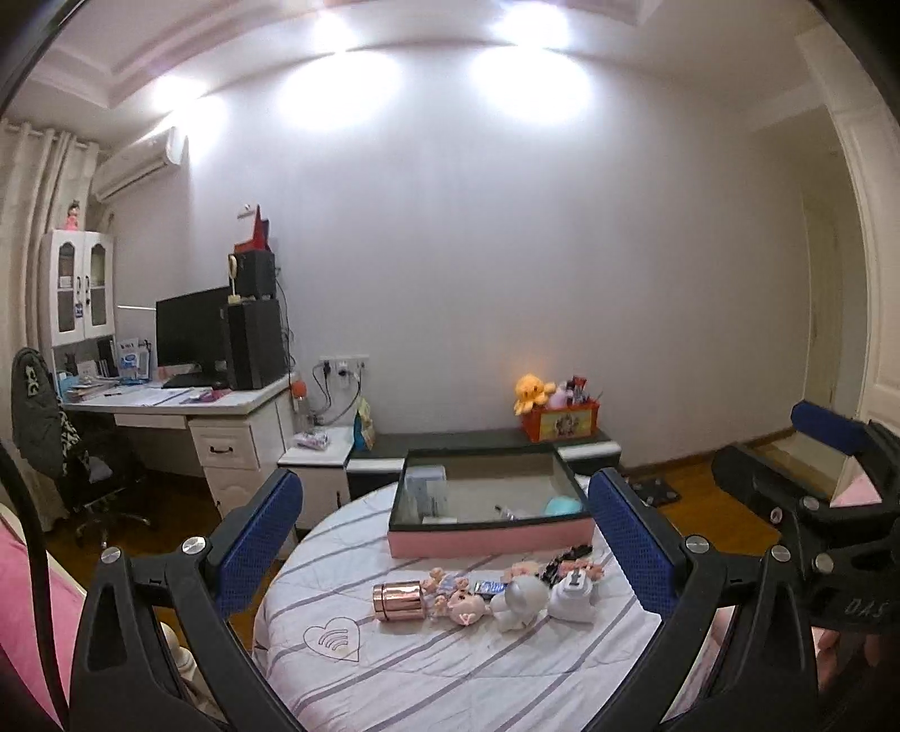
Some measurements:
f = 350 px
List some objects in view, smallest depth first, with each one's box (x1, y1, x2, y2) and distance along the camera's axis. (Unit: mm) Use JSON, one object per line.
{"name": "pink doll figurine", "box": [447, 590, 488, 626], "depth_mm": 292}
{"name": "rose gold cylinder", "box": [372, 581, 425, 621], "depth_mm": 294}
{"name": "teal object", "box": [544, 497, 583, 516], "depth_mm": 441}
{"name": "pink box", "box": [388, 443, 596, 559], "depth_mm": 531}
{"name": "white desk", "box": [65, 376, 292, 516], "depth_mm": 1072}
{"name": "black computer tower", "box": [223, 299, 288, 390], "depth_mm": 1254}
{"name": "black computer monitor", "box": [156, 287, 230, 387], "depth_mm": 1356}
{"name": "red storage box", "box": [521, 400, 600, 443], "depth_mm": 1430}
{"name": "yellow plush toy", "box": [514, 373, 556, 416], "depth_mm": 1451}

